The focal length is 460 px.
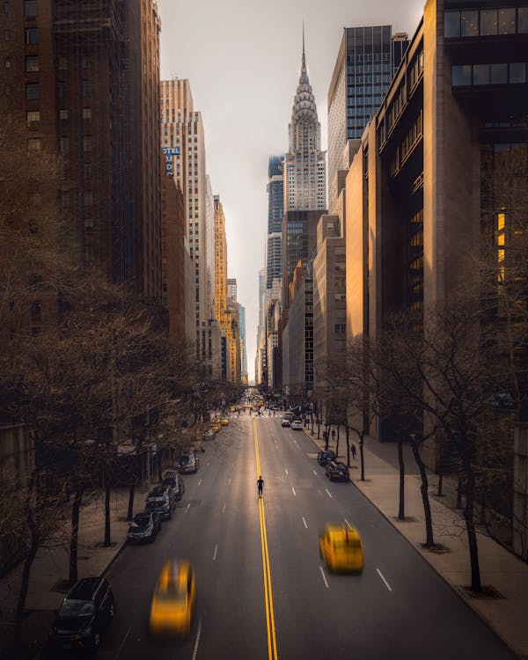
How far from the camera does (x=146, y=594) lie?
1675cm

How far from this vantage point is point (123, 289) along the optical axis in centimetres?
4866

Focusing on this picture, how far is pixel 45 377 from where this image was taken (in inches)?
678

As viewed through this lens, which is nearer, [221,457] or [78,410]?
[78,410]

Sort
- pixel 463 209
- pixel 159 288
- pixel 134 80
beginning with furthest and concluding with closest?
pixel 159 288 > pixel 134 80 > pixel 463 209

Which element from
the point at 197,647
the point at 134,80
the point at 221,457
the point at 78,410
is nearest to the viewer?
the point at 197,647

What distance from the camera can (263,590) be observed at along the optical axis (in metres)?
16.9

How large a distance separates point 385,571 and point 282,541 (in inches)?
218

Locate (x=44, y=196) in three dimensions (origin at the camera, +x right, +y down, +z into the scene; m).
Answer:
(-21.46, -13.03, 44.66)

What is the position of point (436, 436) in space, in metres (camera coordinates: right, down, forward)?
(12.53, 7.75, 33.09)

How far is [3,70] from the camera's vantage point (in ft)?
141

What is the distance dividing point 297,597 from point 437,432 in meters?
22.5

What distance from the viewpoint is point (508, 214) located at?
21.6 metres

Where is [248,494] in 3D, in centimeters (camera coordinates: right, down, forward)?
(-108, 1154, 3212)

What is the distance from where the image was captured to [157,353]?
38.6m

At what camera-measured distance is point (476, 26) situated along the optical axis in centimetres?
3753

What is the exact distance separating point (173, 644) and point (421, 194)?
4706 cm

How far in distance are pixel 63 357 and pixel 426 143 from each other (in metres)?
35.5

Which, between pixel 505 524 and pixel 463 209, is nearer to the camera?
pixel 505 524

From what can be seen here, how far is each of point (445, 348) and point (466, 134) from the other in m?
27.6

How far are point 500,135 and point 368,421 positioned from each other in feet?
125

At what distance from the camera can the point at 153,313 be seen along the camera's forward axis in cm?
4322

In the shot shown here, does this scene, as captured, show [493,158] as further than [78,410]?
Yes
